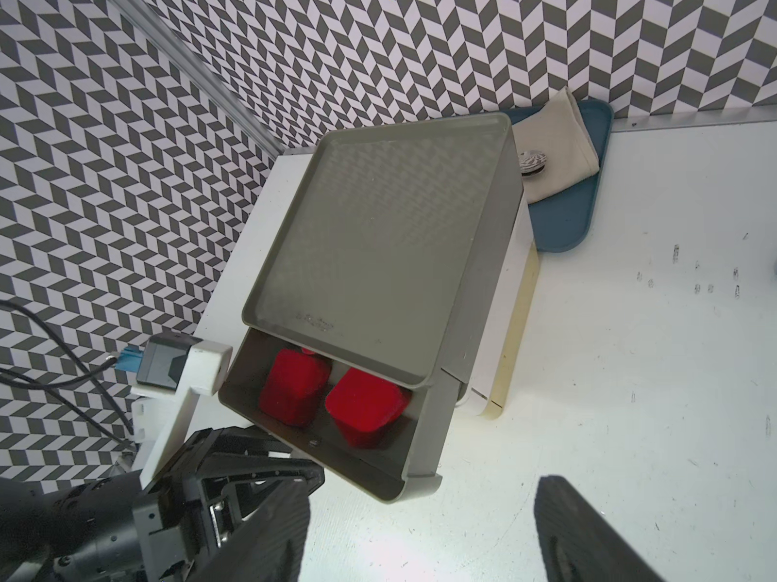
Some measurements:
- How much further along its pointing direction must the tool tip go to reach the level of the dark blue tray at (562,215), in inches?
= 14.2
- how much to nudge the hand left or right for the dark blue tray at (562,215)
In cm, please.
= 20.5 right
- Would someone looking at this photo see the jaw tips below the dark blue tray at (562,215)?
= yes
